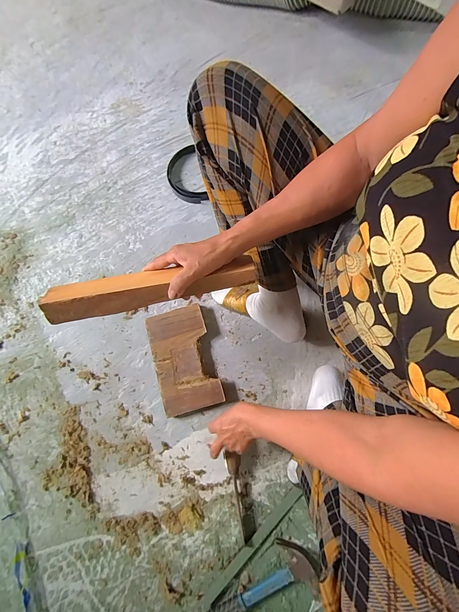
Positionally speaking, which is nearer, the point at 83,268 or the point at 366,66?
the point at 83,268

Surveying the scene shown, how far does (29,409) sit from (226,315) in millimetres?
457

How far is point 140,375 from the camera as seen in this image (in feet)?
2.04

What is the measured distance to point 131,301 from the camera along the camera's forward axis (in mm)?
419

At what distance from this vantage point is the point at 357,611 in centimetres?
23.9

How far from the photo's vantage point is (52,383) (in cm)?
61.6

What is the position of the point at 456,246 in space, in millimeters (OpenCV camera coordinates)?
(152, -40, 193)

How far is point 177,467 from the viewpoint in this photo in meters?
0.57

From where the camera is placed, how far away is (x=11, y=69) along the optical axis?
0.83m

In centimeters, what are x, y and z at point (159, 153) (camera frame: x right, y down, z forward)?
(-18.5, -40.3, 76.4)

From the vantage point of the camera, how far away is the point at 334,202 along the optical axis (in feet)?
1.22

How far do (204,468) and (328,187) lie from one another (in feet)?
1.76

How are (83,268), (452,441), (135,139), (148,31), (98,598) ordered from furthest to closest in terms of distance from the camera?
(148,31) → (135,139) → (83,268) → (98,598) → (452,441)

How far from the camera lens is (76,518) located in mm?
545

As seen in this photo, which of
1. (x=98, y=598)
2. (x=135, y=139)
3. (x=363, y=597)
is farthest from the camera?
(x=135, y=139)

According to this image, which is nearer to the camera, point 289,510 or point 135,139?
point 289,510

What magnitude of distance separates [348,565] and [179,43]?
3.932 feet

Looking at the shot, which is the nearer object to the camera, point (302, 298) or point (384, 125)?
point (384, 125)

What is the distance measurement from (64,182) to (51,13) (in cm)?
60.5

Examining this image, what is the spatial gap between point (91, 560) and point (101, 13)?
140.0cm

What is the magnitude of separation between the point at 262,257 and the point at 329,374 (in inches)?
9.70

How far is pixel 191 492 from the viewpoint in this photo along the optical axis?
0.55m

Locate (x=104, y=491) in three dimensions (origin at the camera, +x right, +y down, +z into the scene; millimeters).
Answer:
(-241, 358, 557)
